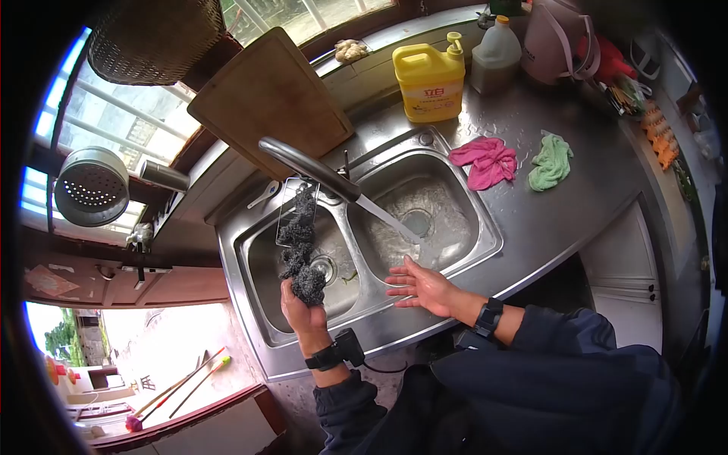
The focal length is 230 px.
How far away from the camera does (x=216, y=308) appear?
1.737 m

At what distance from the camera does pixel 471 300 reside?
35.5 centimetres

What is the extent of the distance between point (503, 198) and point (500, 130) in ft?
0.642

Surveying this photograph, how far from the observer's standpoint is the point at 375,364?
1.306m

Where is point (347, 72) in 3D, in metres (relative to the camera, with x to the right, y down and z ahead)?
(-0.070, -0.389, 0.451)

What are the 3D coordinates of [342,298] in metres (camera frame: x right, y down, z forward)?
(-0.119, 0.210, 0.764)

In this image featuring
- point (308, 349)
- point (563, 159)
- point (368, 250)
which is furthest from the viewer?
point (368, 250)

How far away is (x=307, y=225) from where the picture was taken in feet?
1.389

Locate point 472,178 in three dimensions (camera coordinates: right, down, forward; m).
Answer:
(0.228, -0.140, 0.513)

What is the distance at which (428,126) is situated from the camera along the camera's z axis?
0.561 m

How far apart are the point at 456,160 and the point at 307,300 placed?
46.2 centimetres

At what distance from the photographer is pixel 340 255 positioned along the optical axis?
2.636 ft

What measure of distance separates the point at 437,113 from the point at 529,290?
1460 mm

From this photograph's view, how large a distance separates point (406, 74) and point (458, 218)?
445 mm

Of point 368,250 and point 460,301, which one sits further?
point 368,250

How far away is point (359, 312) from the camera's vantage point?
0.564 metres

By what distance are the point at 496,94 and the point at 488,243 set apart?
46.0cm

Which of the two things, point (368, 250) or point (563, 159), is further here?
point (368, 250)

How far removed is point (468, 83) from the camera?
53.8cm

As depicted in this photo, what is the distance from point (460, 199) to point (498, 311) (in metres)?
0.423

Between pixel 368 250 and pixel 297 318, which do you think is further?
pixel 368 250

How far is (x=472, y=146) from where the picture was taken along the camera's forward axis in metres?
0.517

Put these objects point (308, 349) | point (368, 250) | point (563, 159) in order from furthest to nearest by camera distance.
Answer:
point (368, 250)
point (563, 159)
point (308, 349)
